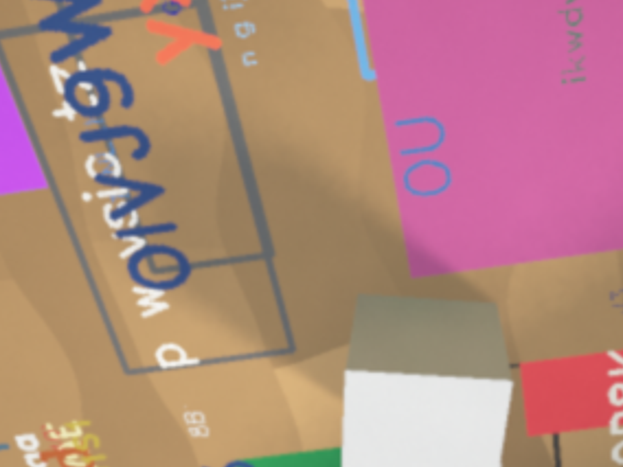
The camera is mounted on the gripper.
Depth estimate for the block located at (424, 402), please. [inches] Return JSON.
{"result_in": 5.2}
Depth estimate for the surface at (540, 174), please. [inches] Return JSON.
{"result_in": 5.6}
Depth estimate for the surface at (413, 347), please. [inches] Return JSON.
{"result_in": 5.4}
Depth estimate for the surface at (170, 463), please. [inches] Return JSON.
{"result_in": 7.2}
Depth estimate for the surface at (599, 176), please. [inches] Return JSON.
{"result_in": 5.6}
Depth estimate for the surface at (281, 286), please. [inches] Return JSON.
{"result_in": 6.3}
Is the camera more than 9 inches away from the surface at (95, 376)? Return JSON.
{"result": false}
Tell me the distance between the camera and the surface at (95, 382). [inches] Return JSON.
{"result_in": 7.0}
